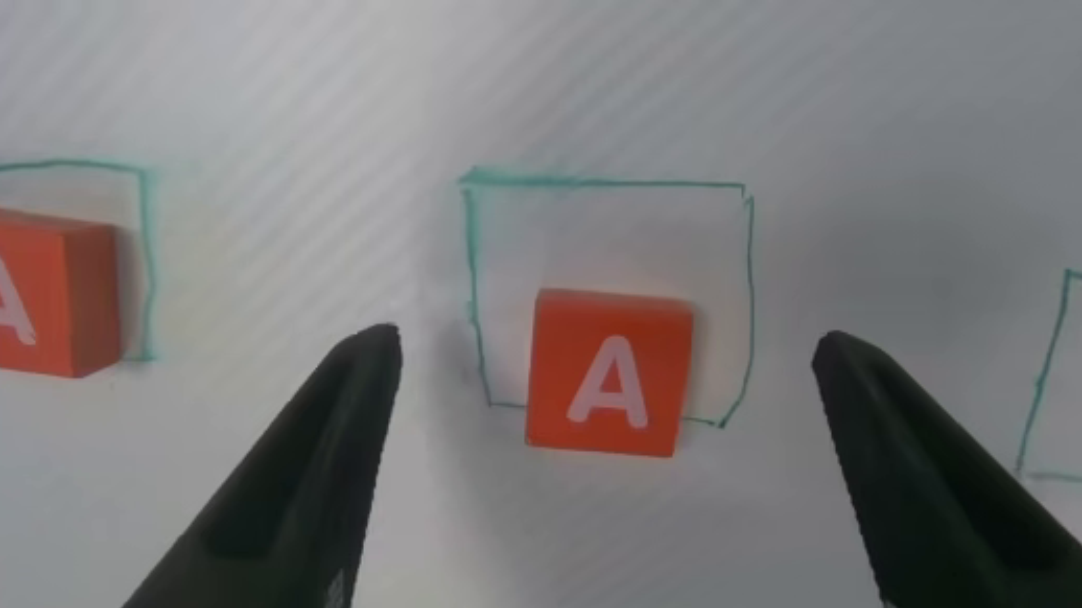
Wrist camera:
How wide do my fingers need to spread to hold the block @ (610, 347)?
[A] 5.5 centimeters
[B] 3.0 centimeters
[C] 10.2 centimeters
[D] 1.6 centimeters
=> [B]
